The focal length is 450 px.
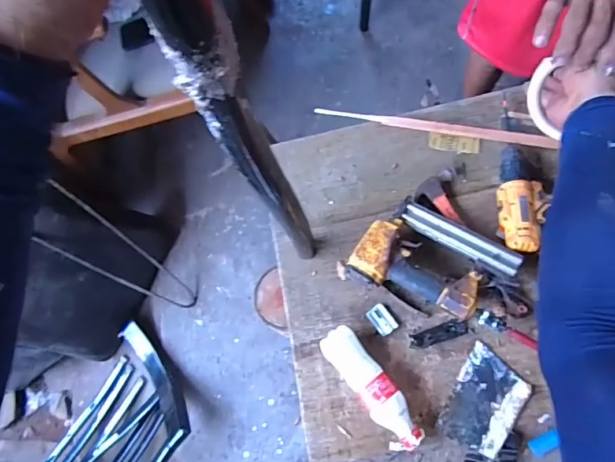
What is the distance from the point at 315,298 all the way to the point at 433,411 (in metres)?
0.248

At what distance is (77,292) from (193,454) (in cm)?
51.5

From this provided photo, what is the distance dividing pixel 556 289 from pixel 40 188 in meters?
0.326

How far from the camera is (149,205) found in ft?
4.602

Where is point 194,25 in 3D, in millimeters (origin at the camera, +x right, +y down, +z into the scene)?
(-58, -106, 231)

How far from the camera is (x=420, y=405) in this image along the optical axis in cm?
67.8

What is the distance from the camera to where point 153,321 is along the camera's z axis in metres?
1.342

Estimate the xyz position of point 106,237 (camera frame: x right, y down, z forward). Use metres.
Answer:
(-0.534, 0.015, 1.219)

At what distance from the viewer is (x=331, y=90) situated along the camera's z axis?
147.0 cm

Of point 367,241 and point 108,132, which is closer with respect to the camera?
point 367,241

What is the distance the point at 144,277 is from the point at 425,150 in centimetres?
89.2

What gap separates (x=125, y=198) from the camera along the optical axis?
53.82 inches

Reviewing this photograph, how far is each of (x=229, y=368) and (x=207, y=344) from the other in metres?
0.089

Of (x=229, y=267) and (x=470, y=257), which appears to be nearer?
(x=470, y=257)

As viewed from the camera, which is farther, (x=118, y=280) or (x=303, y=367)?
(x=118, y=280)

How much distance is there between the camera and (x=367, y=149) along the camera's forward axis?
32.93 inches

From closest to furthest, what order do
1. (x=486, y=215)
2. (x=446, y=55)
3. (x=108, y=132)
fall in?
(x=486, y=215), (x=108, y=132), (x=446, y=55)

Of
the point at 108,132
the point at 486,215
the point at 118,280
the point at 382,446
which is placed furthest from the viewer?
the point at 118,280

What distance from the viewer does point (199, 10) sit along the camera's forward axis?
0.751 feet

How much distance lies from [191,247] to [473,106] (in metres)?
0.895

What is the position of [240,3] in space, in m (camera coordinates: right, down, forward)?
(-0.229, -0.783, 1.528)

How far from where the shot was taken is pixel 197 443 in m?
1.186

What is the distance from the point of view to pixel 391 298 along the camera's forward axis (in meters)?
0.730
